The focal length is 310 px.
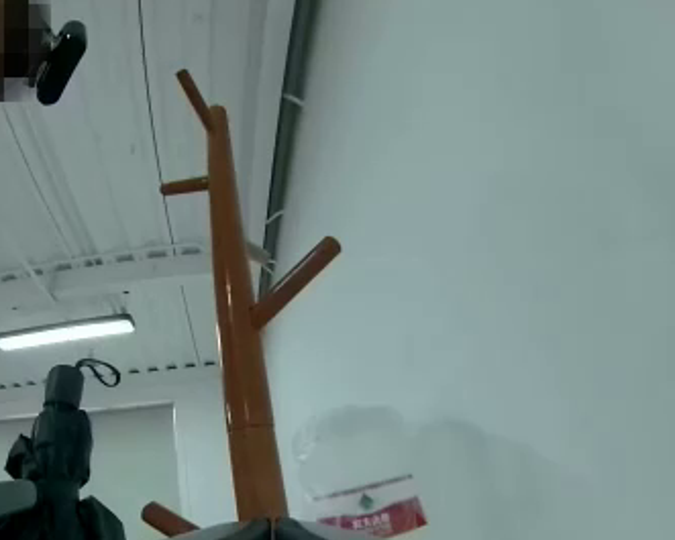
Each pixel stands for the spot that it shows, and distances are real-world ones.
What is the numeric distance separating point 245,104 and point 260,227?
0.709 metres

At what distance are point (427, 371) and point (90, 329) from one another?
7.497 feet

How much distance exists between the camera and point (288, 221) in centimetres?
183.3

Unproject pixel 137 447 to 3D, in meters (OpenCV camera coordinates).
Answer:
(-2.303, 1.954, 2.659)

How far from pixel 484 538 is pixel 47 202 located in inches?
96.20

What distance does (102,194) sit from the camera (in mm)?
1579

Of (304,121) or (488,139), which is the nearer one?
(488,139)

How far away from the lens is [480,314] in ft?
1.784

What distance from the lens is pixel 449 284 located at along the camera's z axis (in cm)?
62.4

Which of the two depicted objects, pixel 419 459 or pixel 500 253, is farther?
pixel 419 459

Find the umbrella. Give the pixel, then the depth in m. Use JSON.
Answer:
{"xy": [64, 455], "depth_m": 0.169}

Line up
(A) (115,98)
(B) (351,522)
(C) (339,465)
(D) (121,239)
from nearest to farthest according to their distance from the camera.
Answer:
1. (B) (351,522)
2. (C) (339,465)
3. (A) (115,98)
4. (D) (121,239)

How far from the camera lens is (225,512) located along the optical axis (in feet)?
7.789

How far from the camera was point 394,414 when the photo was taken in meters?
0.586

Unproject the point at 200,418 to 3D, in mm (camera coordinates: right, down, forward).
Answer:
(-1563, 1668, 3016)

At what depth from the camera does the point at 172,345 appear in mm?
2932

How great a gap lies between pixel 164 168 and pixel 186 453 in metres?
2.908

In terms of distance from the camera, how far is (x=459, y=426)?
21.48 inches

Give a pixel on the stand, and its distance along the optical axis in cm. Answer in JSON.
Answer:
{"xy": [239, 355], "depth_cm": 19.4}
